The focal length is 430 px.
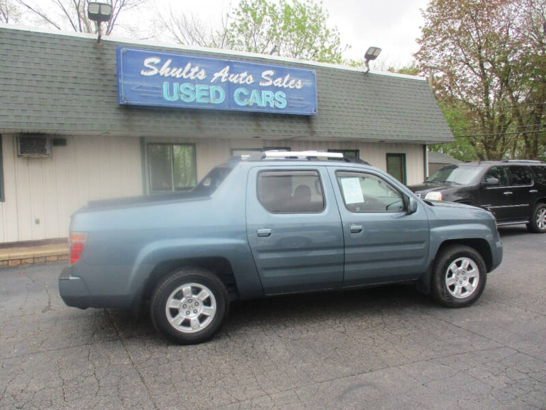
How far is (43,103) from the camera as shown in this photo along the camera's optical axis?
888 cm

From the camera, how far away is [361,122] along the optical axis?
12.6 m

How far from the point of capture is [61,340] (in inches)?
170

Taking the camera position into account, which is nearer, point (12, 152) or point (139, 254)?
point (139, 254)

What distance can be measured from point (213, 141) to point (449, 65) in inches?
909

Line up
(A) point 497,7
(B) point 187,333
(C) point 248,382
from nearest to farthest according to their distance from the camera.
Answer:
(C) point 248,382 < (B) point 187,333 < (A) point 497,7

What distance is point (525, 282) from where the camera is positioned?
6234mm

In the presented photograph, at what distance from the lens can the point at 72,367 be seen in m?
3.70

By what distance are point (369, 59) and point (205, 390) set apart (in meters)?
12.5

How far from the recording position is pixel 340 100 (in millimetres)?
12656

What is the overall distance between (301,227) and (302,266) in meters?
0.40

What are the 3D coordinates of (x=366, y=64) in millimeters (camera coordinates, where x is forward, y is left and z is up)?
(13617, -2959, 4455)

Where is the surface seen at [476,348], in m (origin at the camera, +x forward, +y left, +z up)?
(3.98, -1.89, -1.33)

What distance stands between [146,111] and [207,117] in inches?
57.7

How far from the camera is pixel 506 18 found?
2675 cm

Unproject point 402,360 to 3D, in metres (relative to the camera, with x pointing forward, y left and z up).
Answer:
(3.74, -1.13, -1.35)

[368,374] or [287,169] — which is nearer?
[368,374]

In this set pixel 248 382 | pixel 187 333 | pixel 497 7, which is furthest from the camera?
pixel 497 7

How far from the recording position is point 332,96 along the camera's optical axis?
12.6m

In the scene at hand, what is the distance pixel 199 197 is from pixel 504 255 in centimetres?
664

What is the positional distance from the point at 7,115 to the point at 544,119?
1209 inches

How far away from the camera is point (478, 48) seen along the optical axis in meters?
27.5

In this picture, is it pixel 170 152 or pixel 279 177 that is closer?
pixel 279 177
